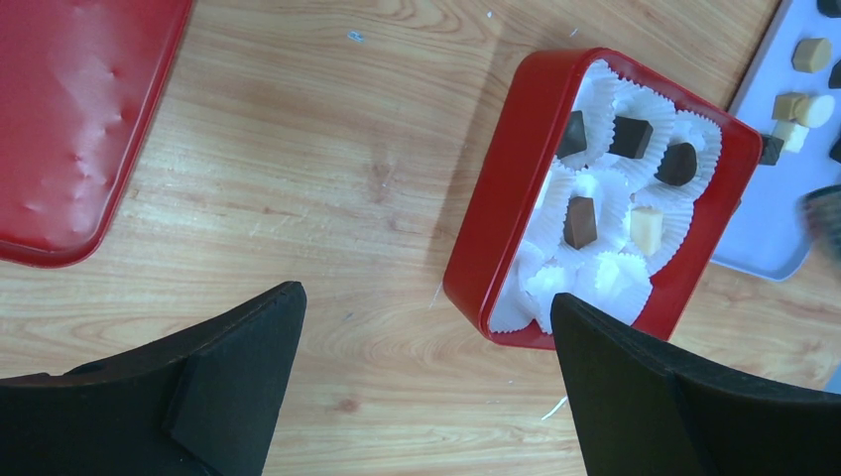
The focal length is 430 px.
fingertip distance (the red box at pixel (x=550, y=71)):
6.4 inches
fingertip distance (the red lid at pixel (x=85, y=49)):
7.4 inches
